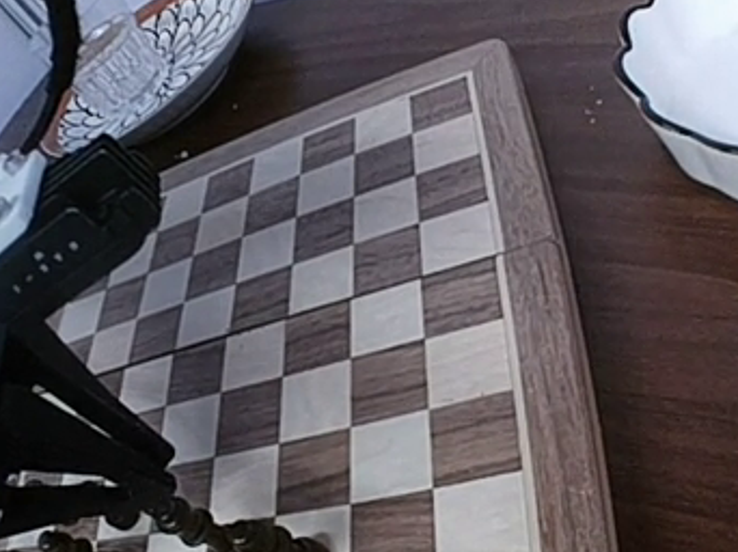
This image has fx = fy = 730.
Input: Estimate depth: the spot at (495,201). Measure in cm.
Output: about 29 cm
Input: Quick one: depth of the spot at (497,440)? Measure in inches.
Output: about 9 in
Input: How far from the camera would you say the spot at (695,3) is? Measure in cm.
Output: about 30 cm
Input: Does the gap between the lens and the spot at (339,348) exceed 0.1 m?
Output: yes
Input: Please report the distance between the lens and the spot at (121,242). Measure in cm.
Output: about 17 cm
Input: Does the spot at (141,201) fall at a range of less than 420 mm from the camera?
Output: yes
